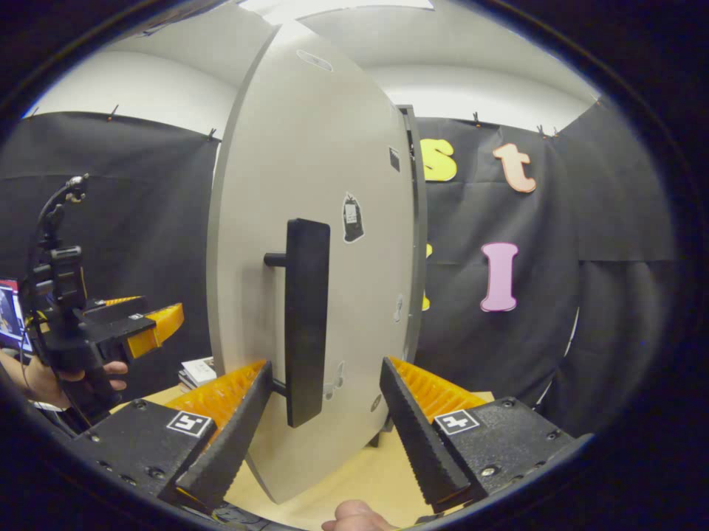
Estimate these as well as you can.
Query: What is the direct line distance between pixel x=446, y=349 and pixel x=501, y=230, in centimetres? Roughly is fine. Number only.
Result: 56
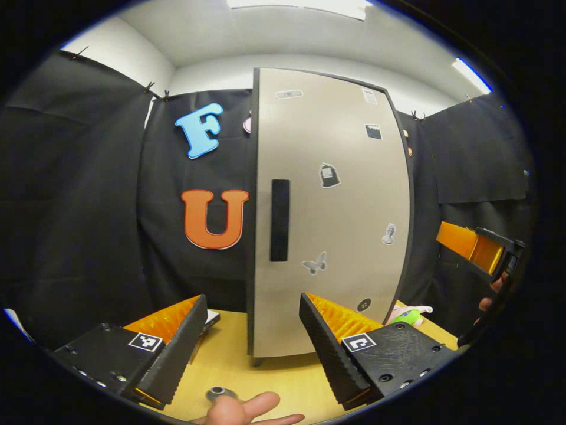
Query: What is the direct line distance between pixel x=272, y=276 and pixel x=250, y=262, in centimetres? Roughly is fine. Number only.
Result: 5
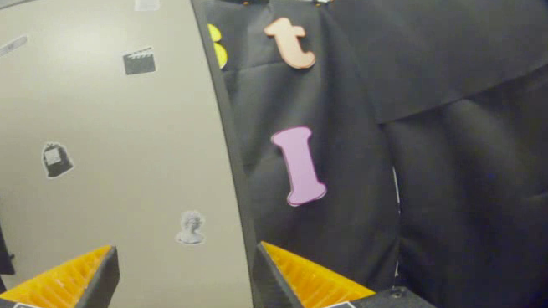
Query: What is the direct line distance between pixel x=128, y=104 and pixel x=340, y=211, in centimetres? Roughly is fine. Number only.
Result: 85
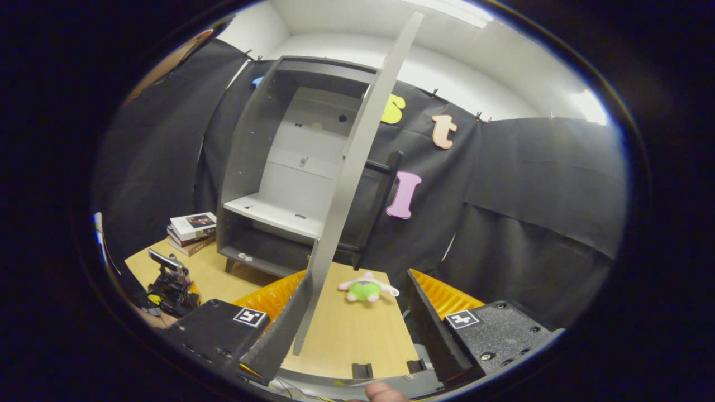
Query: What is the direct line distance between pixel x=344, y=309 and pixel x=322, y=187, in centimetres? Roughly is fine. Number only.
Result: 56
